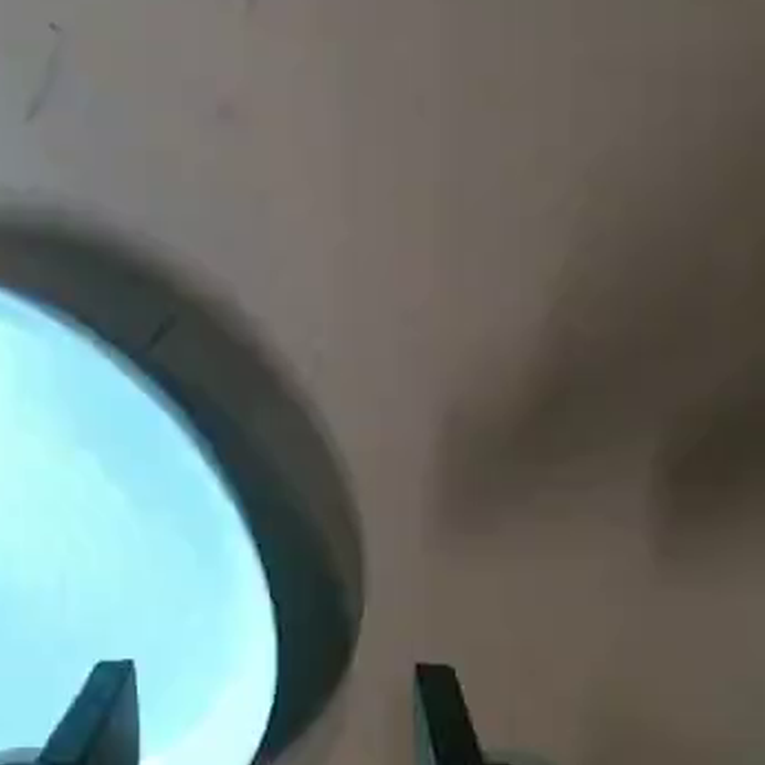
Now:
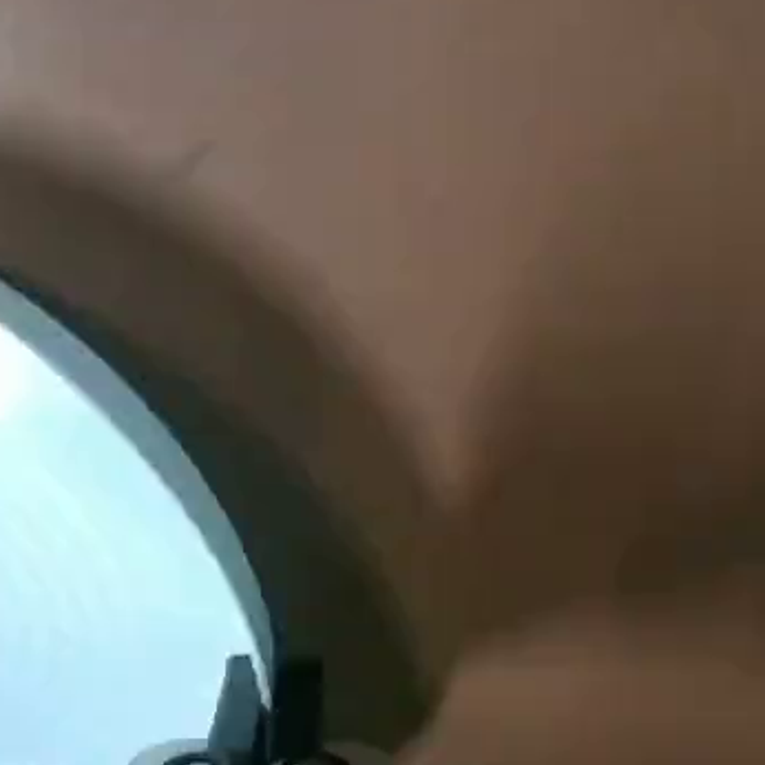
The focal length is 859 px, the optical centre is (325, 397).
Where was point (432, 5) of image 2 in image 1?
[326, 224]
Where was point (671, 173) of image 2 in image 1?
[475, 320]
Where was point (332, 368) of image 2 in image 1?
[273, 448]
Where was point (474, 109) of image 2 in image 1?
[355, 283]
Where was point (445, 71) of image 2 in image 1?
[336, 261]
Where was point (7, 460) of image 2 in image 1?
[43, 521]
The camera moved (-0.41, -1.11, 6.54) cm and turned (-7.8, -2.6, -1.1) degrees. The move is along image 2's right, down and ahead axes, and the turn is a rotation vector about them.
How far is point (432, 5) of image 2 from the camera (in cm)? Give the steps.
In image 1: (326, 224)
Lens distortion: small
Corrected for the turn = (326, 224) rotated by (7.8, 2.6, 1.1) degrees = (370, 98)
Disparity in y = 98 - 5 = 93 px
Pixels from centre = 98 - 397 = -299 px
Depth = (focal length × move down - pixels from centre × move ahead) / disparity = (859 × (-1.11) - (-299) × 6.54) / 93 = (-953.49 - (-1955.46)) / 93 = 1001.97 / 93 = 10.8 cm
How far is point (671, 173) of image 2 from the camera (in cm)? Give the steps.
In image 1: (475, 320)
Lens distortion: small
Corrected for the turn = (475, 320) rotated by (7.8, 2.6, 1.1) degrees = (522, 202)
Disparity in x = 522 - 671 = -149 px
Pixels from centre = 522 - 325 = 197 px
Depth = (focal length × move right - pixels from centre × move ahead) / disparity = (859 × (-0.41) - 197 × 6.54) / (-149) = (-352.19 - 1288.38) / (-149) = -1640.57 / (-149) = 11.0 cm
